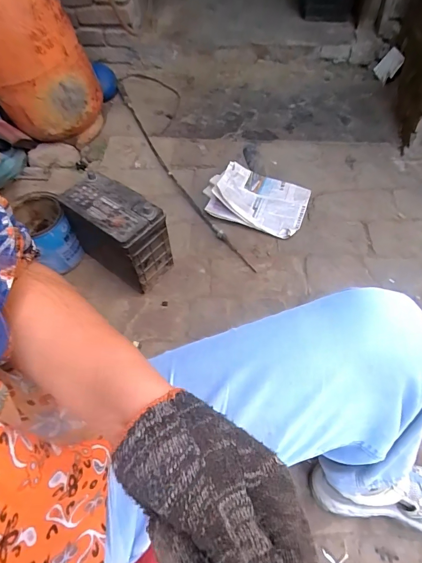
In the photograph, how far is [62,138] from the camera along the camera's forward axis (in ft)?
4.018

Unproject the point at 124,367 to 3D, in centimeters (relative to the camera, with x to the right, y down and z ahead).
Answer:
(-5.3, 5.3, 21.7)

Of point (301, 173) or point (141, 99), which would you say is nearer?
point (301, 173)

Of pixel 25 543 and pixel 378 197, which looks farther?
pixel 378 197

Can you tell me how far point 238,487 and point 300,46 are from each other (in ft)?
4.610

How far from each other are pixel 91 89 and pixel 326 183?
83.1 centimetres

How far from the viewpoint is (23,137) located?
1176 millimetres

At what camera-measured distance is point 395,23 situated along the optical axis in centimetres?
107.1

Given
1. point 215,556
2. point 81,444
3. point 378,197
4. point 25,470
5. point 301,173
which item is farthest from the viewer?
point 301,173

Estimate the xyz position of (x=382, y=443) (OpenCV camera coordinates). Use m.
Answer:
(0.153, 0.145, 0.319)

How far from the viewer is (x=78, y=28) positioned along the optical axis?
1475 millimetres

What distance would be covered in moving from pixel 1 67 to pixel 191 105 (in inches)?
24.02

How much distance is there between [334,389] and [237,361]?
0.294ft

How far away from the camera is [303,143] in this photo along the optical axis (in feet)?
3.747

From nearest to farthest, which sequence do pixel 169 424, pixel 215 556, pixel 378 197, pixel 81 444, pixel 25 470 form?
pixel 215 556 < pixel 169 424 < pixel 25 470 < pixel 81 444 < pixel 378 197

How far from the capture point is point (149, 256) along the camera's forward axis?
83.6 centimetres

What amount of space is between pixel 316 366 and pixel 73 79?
1.215 meters

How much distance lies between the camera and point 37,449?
25.9cm

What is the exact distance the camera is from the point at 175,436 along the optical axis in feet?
0.579

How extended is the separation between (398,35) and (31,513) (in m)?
1.433

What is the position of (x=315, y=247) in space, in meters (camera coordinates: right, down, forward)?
(0.284, -0.091, 0.968)

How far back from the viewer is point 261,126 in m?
1.214

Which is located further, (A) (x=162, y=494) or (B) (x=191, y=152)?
(B) (x=191, y=152)
